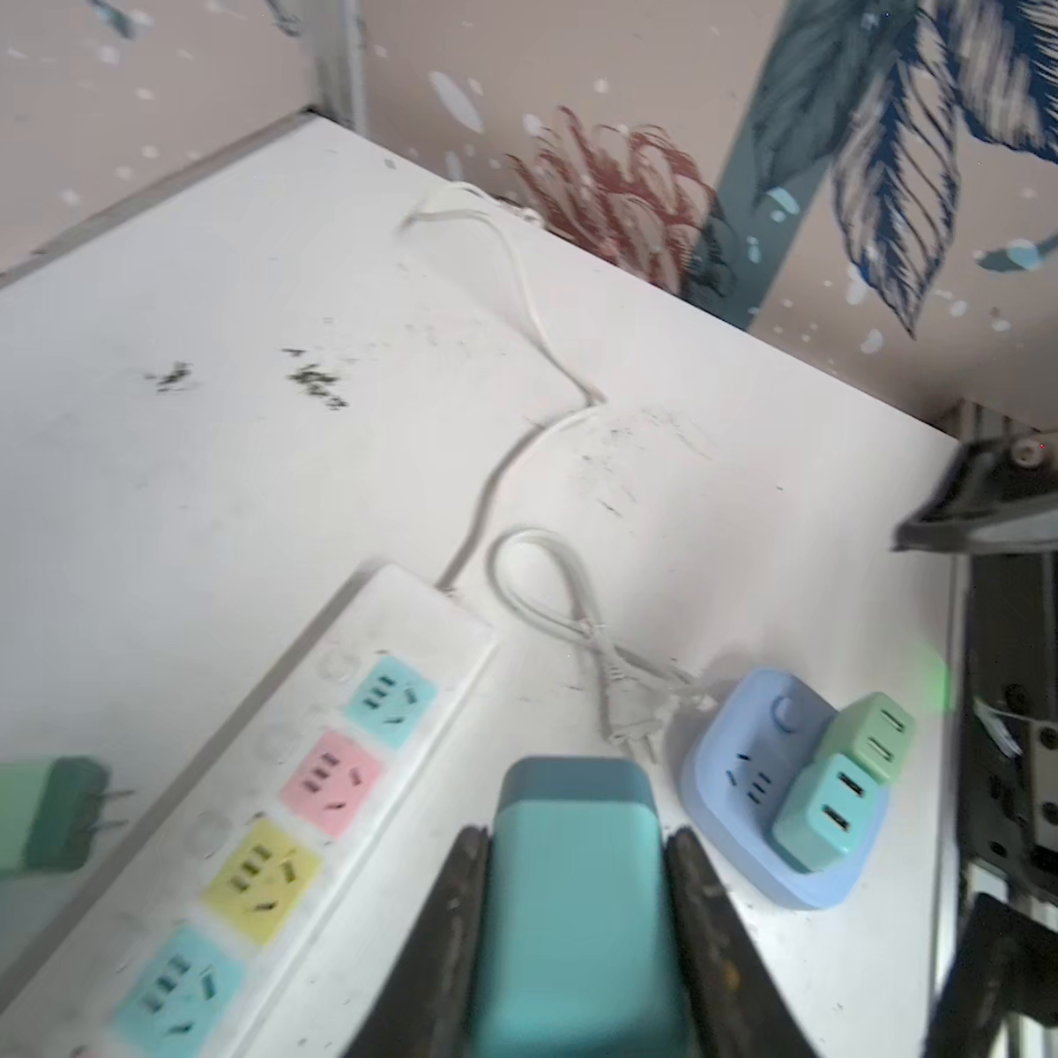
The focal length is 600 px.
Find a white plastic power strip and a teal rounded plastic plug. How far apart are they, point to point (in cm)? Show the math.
White plastic power strip: at (158, 982), depth ≈ 22.6 cm
Teal rounded plastic plug: at (822, 824), depth ≈ 26.8 cm
Gap across the image ≈ 27.2 cm
Depth gap = 26.8 - 22.6 = 4.2 cm
Distance = √(gap across the image² + depth gap²) = √(27.2² + 4.2²) = 27.5 cm
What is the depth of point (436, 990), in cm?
6.4
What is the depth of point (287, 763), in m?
0.274
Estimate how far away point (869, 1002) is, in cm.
30.1
